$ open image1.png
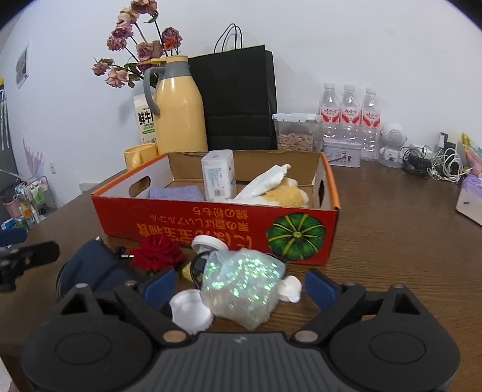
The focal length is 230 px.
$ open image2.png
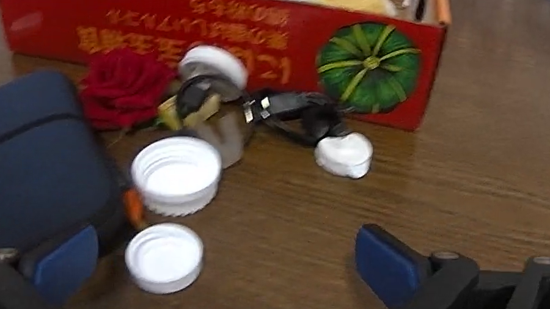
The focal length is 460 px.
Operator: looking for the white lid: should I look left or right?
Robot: left
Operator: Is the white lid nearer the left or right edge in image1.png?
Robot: right
